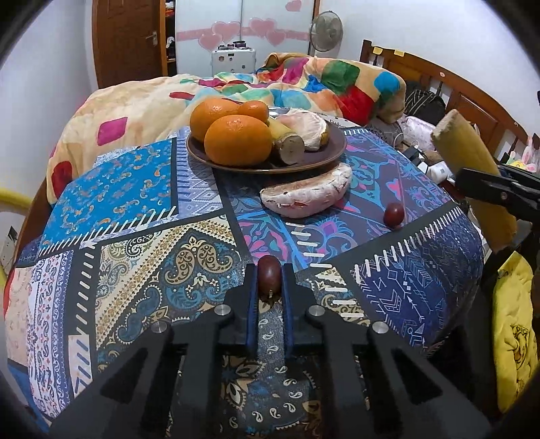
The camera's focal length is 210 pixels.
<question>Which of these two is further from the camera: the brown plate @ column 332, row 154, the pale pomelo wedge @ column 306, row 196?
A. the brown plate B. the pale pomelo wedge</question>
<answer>A</answer>
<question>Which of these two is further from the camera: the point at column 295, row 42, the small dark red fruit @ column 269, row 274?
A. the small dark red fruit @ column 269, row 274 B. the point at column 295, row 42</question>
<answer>B</answer>
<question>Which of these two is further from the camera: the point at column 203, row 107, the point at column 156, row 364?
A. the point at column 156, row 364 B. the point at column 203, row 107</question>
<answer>B</answer>
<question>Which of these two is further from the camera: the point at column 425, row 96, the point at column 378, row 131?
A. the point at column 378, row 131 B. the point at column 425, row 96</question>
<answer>B</answer>
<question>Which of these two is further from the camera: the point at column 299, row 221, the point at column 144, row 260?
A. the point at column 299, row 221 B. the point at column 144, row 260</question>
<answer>A</answer>
